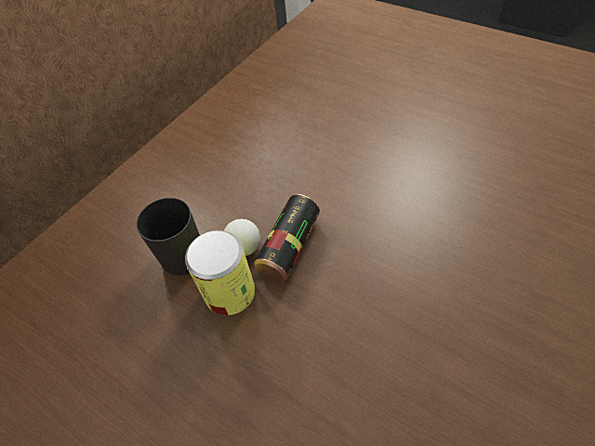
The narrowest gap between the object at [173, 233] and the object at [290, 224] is 8.8 centimetres.
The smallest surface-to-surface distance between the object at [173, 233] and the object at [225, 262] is 3.1 centimetres.
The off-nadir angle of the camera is 37°.
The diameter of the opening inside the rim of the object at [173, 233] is 7.4 centimetres.
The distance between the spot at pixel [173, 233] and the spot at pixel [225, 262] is 18.6 centimetres.
